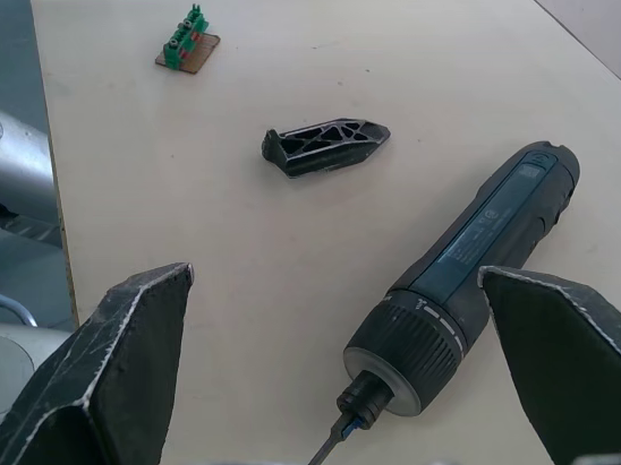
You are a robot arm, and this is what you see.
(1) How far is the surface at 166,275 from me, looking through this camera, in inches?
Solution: 3.5 in.
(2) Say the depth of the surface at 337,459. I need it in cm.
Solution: 16.0 cm.
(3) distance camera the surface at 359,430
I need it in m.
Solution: 0.168 m.
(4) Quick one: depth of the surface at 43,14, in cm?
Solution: 27.7 cm.
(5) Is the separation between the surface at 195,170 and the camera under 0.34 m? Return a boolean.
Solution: True
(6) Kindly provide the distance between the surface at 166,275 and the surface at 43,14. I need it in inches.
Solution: 10.9 in.
